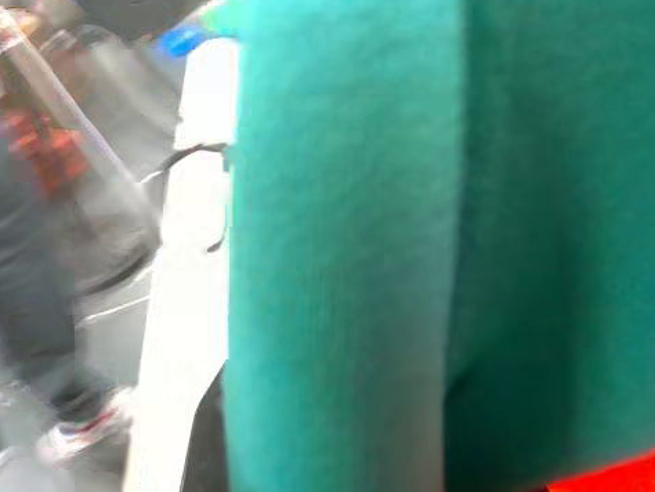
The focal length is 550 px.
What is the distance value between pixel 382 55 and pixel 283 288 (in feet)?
0.08

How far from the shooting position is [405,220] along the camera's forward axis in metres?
0.05

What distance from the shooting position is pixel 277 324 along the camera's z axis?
0.170 feet

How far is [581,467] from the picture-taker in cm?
6.5

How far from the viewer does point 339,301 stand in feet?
0.17

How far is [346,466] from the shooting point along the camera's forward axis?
0.05 m

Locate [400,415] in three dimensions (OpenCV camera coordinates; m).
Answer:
(0.007, 0.016, 0.052)

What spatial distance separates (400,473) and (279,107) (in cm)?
3.7

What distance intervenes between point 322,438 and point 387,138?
1.13 inches

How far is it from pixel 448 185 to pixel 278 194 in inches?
0.64

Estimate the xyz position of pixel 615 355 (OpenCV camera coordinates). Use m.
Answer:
(0.032, 0.012, 0.062)

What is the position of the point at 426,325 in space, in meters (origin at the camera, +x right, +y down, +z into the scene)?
(0.009, 0.008, 0.053)

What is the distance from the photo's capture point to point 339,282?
0.05m

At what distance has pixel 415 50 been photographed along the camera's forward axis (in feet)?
0.17

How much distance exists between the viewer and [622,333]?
61 millimetres

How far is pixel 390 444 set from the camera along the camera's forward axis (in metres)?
0.05

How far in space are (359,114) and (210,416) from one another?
0.133 ft
